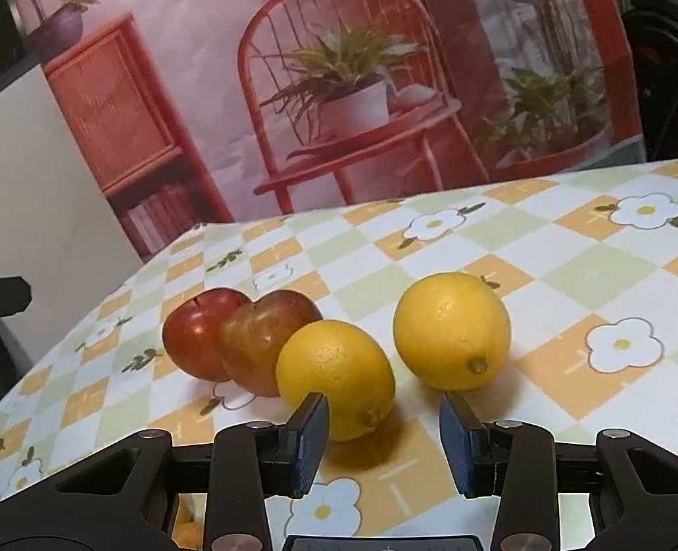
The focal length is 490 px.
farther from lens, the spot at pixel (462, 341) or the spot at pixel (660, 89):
The spot at pixel (660, 89).
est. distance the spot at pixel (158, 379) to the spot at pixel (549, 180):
38 cm.
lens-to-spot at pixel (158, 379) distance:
38 cm.
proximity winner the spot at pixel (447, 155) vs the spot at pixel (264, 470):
The spot at pixel (264, 470).
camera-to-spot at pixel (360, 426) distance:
22 cm.
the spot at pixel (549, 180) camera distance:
41 cm.
